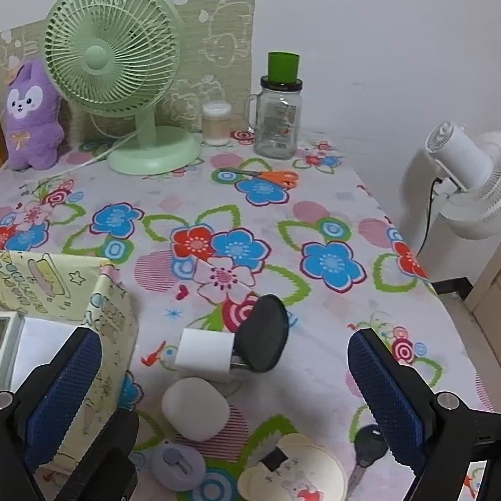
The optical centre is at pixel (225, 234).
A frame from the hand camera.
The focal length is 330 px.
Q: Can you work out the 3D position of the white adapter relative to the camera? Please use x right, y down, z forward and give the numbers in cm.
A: (-1.5, 9.4, 26.5)
